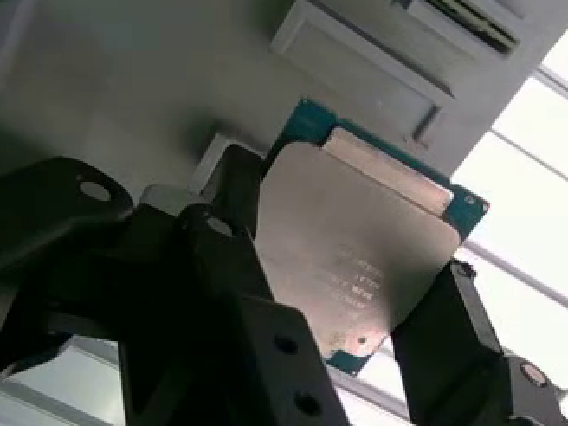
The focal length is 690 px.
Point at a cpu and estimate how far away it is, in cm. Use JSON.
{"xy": [359, 255], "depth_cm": 14.2}
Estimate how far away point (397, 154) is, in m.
0.14
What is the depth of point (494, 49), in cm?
19.0
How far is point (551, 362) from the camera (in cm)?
27.8
